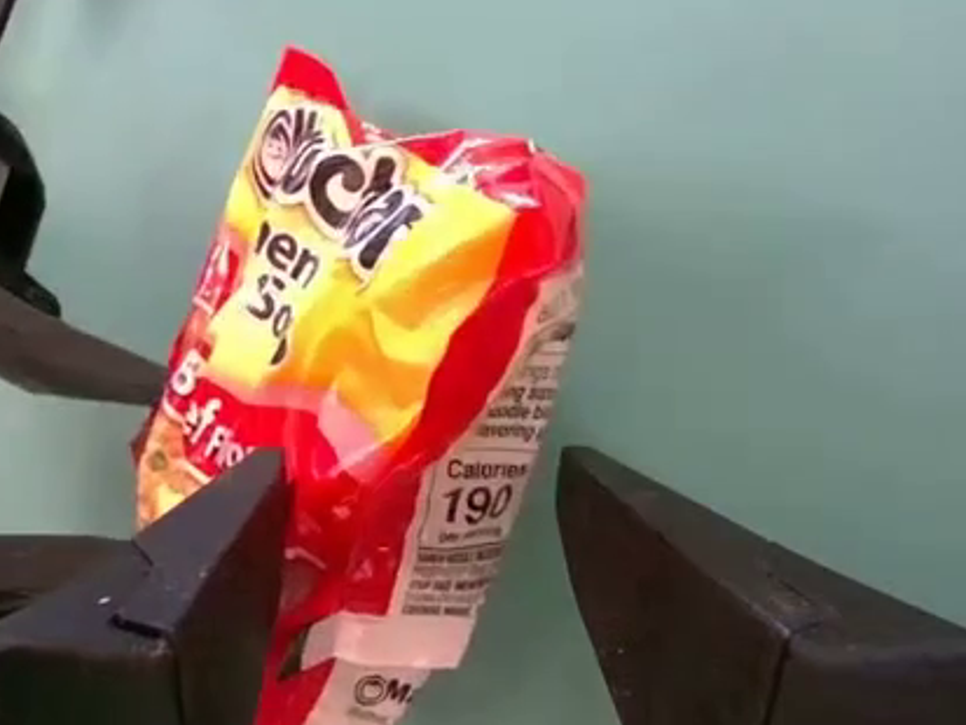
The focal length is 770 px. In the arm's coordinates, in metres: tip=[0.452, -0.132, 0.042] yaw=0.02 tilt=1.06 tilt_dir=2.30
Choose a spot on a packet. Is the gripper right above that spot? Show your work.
Packet: at (377, 335)
Where the gripper would land: (447, 496)
Gap right in the image ≈ 0.001 m
Gap up in the image ≈ 0.020 m
Image right, in the arm's axes = (cos(yaw), sin(yaw)) = (cos(0.02), sin(0.02)) = (1.000, 0.020)
Image up, in the arm's axes = (-sin(yaw), cos(yaw)) = (-0.020, 1.000)
Move = gap right × image right + gap up × image up = 0.001 × (1.000, 0.020) + 0.020 × (-0.020, 1.000) = (0.001, 0.020) m
Goal = tip + move = (0.452, -0.132) + (0.001, 0.020) = (0.453, -0.112) m
Distance to move = √(0.001² + 0.020²) = 0.02002 m
Lined up (within 0.02 m)? 0.02002 ≥ 0.02, so no
